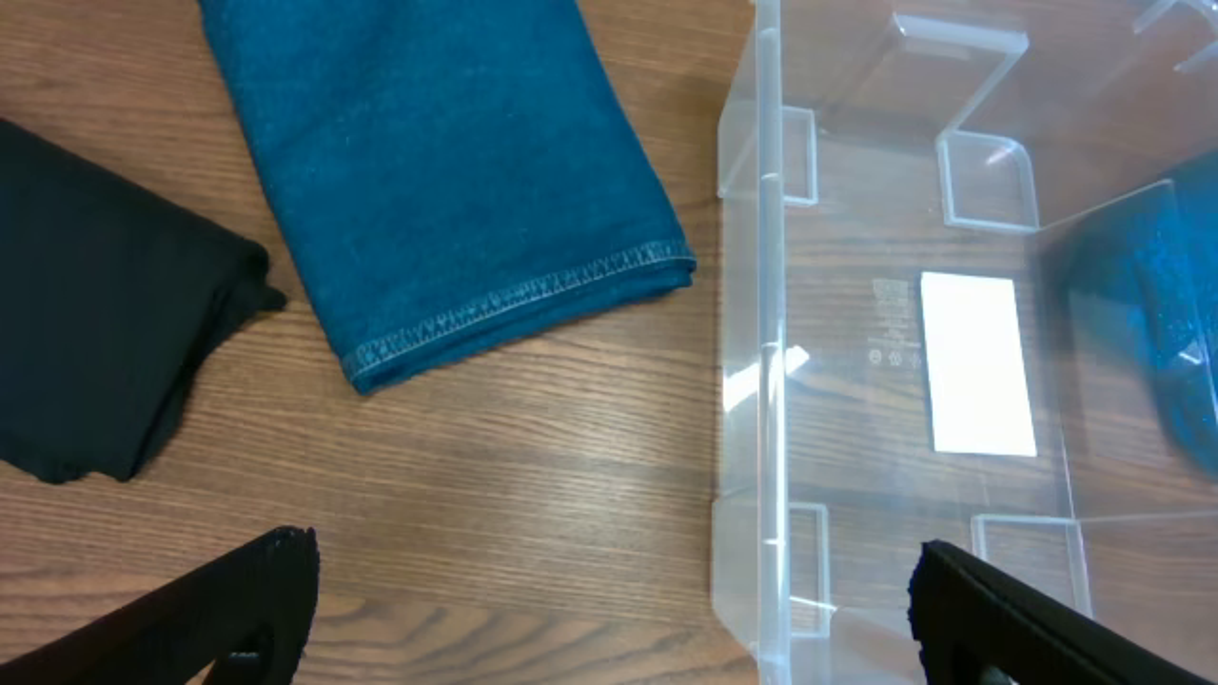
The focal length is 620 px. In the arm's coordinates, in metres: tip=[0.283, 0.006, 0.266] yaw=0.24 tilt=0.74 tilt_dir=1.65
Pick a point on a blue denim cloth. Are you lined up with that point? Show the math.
Blue denim cloth: at (471, 208)
Where the gripper would land if lowered vertically: (540, 528)
Gap right in the picture ≈ -0.047 m
Gap up in the picture ≈ 0.172 m
Picture right, in the arm's axes = (cos(yaw), sin(yaw)) = (cos(0.24), sin(0.24)) = (0.971, 0.238)
Picture up, in the arm's axes = (-sin(yaw), cos(yaw)) = (-0.238, 0.971)
Move = gap right * picture right + gap up * picture up = -0.047 * (0.971, 0.238) + 0.172 * (-0.238, 0.971) = (-0.087, 0.156) m
Goal = tip + move = (0.283, 0.006) + (-0.087, 0.156) = (0.196, 0.162) m
Distance to move = sqrt((-0.087)^2 + 0.156^2) = 0.179 m
Lined up (within 0.02 m)? 0.179 >= 0.02, so no
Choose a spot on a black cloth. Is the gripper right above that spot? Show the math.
Black cloth: at (134, 284)
Where the gripper would land if lowered vertically: (540, 528)
Gap right in the picture ≈ -0.219 m
Gap up in the picture ≈ 0.122 m
Picture right, in the arm's axes = (cos(yaw), sin(yaw)) = (cos(0.24), sin(0.24)) = (0.971, 0.238)
Picture up, in the arm's axes = (-sin(yaw), cos(yaw)) = (-0.238, 0.971)
Move = gap right * picture right + gap up * picture up = -0.219 * (0.971, 0.238) + 0.122 * (-0.238, 0.971) = (-0.242, 0.066) m
Goal = tip + move = (0.283, 0.006) + (-0.242, 0.066) = (0.041, 0.072) m
Distance to move = sqrt((-0.242)^2 + 0.066^2) = 0.251 m
Lined up (within 0.02 m)? 0.251 >= 0.02, so no
